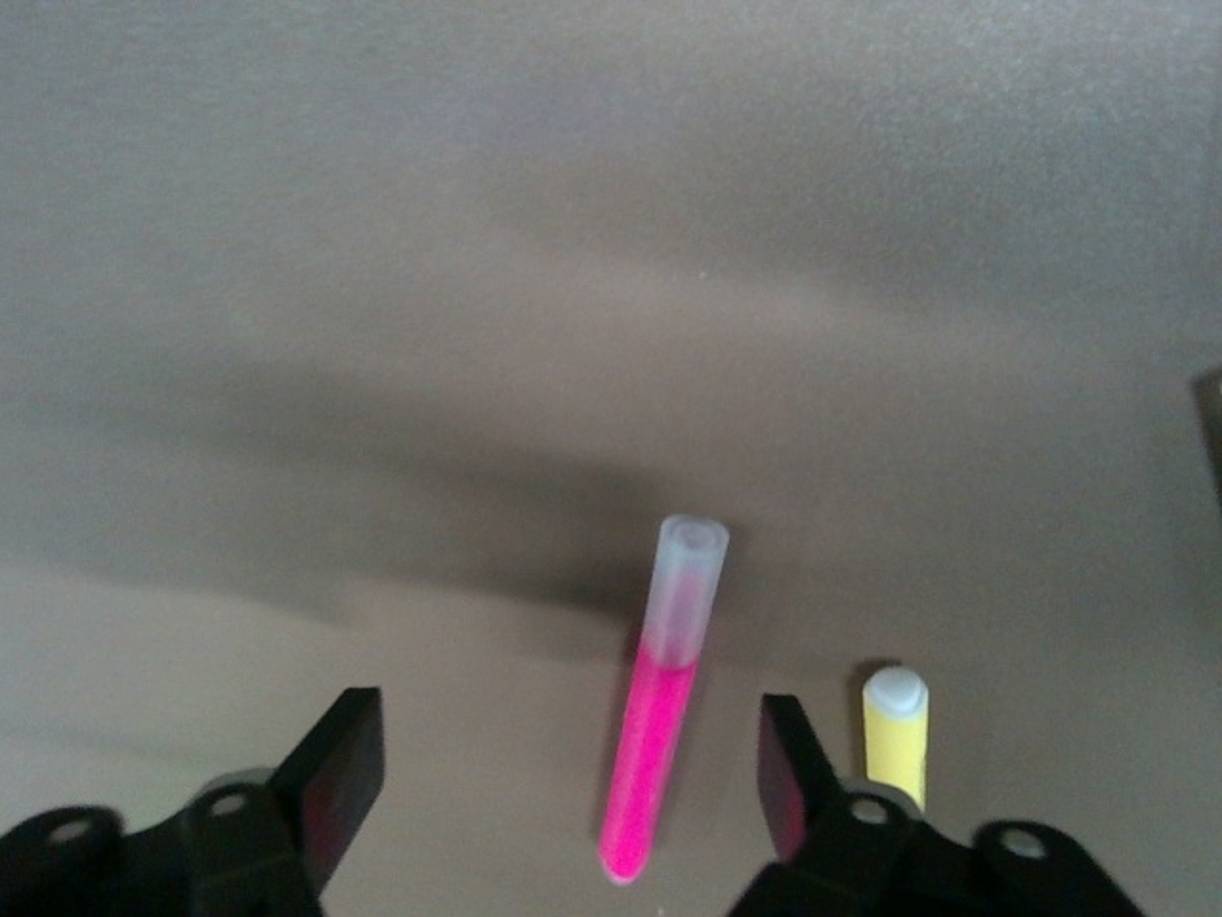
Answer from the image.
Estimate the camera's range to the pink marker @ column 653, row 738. 19.6 cm
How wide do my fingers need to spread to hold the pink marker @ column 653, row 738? 1.5 cm
